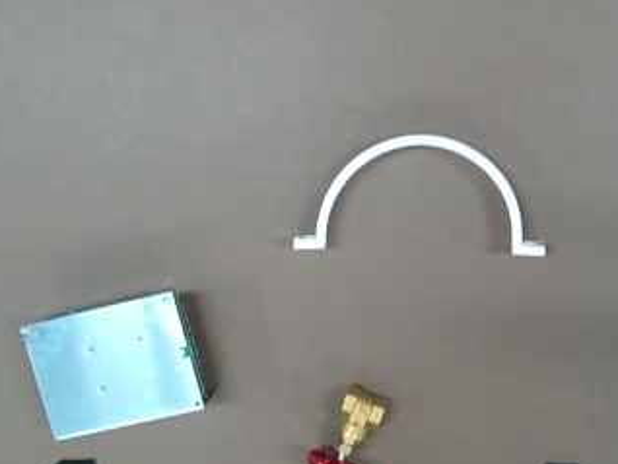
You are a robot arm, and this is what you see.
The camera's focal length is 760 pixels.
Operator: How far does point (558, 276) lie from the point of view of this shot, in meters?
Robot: 0.602m.
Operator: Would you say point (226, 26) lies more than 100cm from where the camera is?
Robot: No.
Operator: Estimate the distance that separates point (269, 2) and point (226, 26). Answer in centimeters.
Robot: 3.9cm.
